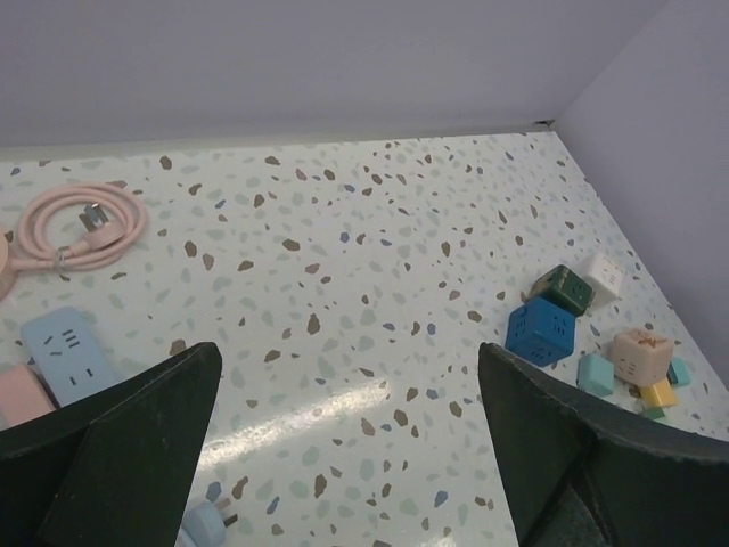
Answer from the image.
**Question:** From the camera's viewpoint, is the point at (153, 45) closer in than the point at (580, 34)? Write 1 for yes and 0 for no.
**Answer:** 1

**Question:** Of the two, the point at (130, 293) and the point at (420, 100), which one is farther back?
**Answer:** point at (420, 100)

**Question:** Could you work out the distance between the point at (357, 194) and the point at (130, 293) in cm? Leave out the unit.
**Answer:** 30.5

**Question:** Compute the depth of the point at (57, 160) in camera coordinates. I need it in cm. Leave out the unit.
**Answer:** 47.2

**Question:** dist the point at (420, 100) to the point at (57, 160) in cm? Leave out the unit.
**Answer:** 47.9

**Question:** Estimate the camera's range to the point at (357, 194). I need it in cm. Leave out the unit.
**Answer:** 60.6

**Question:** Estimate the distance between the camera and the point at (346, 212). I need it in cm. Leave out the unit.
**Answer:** 58.4

